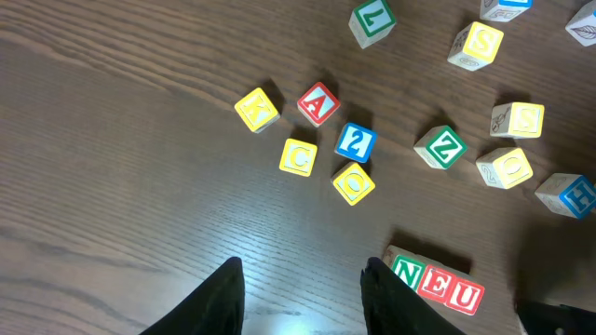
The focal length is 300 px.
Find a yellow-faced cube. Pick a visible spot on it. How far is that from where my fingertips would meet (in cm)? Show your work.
Where the fingertips would meet: at (296, 274), depth ≈ 9.5 cm
Yellow-faced cube: at (352, 181), depth ≈ 27.9 cm
Ahead = object depth − fingertip depth = 27.9 − 9.5 = 18.4 cm
Right of the fingertips ≈ 4.9 cm
Down from the fingertips ≈ -2.1 cm
Distance = √(ahead² + right² + down²) = √(18.4² + 4.9² + (-2.1)²) = 19.2 cm
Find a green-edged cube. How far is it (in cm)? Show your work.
Position in the image: (440, 147)
Edge pixels: (427, 133), (453, 161)
Apparent span = √((453 − 427)² + (161 − 133)²) = 38 px
True span ≈ 3.5 cm
Depth = focal length × true span / apparent span = 300 × 3.5 / 38 = 27.6 cm
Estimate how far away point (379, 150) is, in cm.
30.7
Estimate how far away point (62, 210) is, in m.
0.315
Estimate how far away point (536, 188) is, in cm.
30.7
